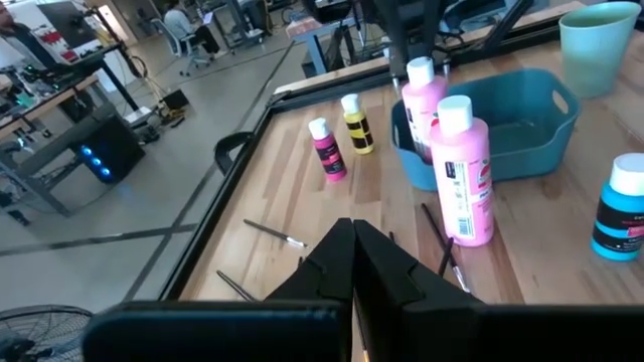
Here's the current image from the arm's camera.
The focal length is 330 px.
Operator: How far away from the viewer does the tray at pixel x=523, y=120 sit?
Robot: 0.46 m.
Operator: the depth at the spot at pixel x=94, y=119?
Robot: 3.15 m.
Operator: Which one's further back, the spot at pixel x=91, y=102 or the spot at pixel x=533, y=198?
Robot: The spot at pixel x=91, y=102.
Operator: In the actual world, the spot at pixel x=91, y=102 is how far from the tray at pixel x=523, y=120?
Robot: 4.02 m.
Operator: Estimate the camera's range to the spot at pixel x=252, y=30.
Robot: 5.79 m.
